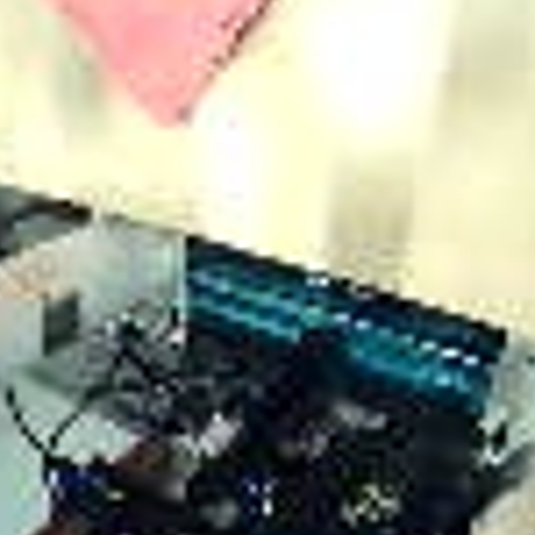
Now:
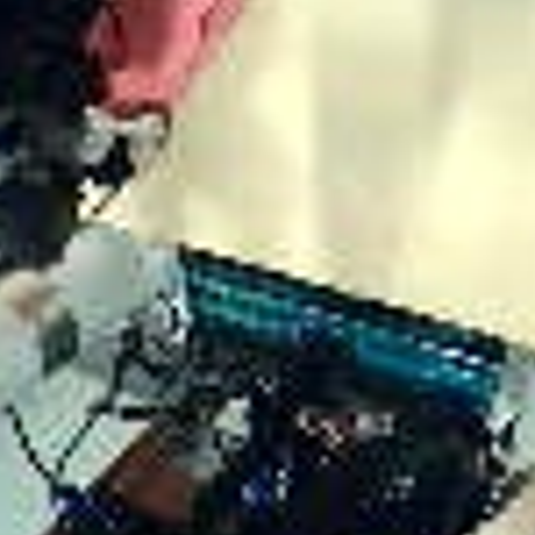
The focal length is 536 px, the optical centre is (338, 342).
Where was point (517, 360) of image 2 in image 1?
[511, 359]
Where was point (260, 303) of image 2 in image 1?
[261, 302]
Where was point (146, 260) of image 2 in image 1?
[149, 254]
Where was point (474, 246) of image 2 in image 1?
[474, 243]
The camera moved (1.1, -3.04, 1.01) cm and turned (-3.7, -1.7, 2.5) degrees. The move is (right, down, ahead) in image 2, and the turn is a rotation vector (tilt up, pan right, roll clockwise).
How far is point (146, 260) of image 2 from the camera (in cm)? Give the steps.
Same point in image 1: (149, 254)
Lens distortion: too large to triangulate
Estimated depth ≈ 50.2 cm
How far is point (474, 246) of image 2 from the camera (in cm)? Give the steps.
Same point in image 1: (474, 243)
Lens distortion: small
With the camera's turn undone = (474, 243) rotated by (3.7, 1.7, -2.5) degrees = (488, 199)
Shift in y = 199 − 246 = -47 px
Pixels from centre = 199 − 342 = -143 px
Depth = (focal length × move down − pixels from centre × move ahead) / shift = (536 × (-3.04) − (-143) × 1.01) / (-47) = (-1629.44 − (-144.43)) / (-47) = -1485.01 / (-47) = 31.6 cm
